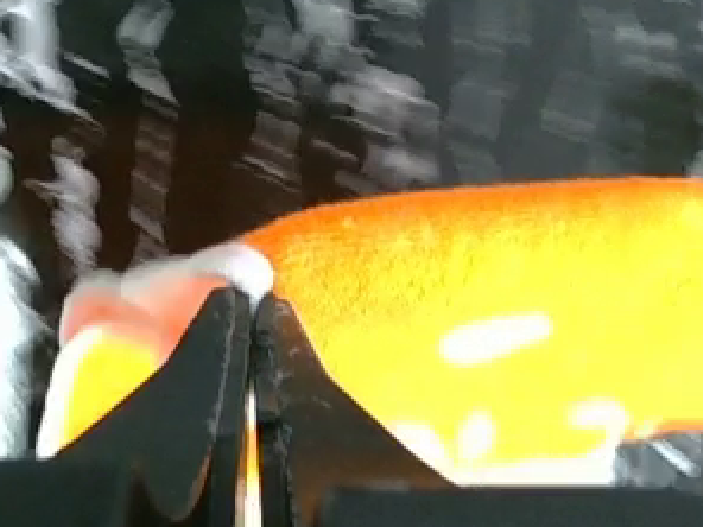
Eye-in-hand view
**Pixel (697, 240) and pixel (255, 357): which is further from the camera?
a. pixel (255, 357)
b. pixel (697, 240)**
b

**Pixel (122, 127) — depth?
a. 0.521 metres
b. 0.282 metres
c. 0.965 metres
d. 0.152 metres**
b

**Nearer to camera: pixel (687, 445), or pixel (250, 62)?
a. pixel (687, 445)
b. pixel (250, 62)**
b

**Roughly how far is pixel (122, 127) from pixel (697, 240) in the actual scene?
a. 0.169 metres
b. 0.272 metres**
a

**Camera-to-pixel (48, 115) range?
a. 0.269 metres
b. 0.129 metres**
a

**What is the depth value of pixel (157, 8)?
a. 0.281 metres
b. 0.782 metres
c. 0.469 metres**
a

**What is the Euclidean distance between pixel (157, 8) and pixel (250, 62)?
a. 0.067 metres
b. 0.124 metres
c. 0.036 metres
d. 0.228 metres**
c

